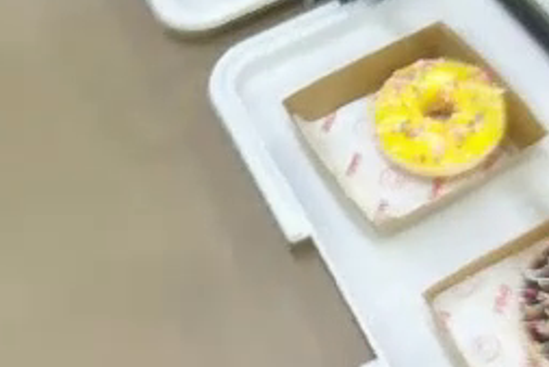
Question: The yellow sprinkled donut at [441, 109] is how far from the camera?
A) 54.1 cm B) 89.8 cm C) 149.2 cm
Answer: A

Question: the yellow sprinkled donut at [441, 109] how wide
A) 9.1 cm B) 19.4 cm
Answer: A

